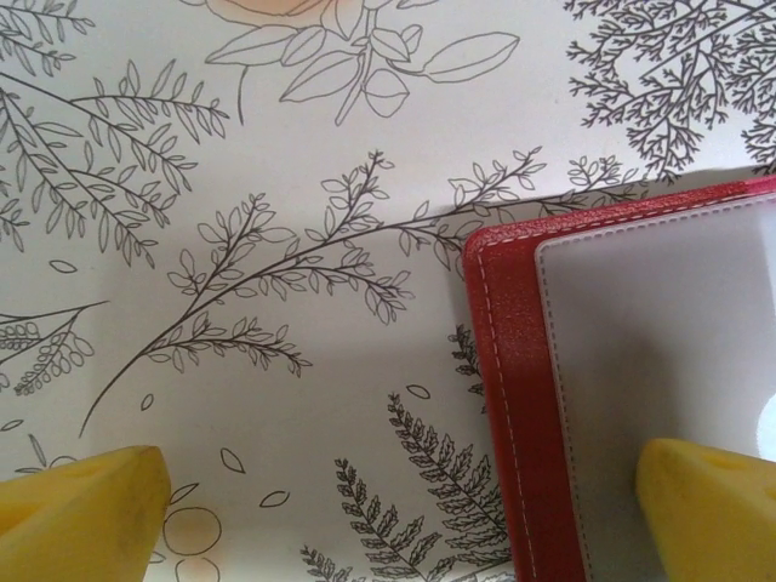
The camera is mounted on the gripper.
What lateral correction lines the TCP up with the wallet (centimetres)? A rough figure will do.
Right by 4 cm
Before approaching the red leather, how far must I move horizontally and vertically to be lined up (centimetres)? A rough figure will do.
Right by 2 cm / up by 4 cm
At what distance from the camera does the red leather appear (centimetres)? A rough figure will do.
9 cm
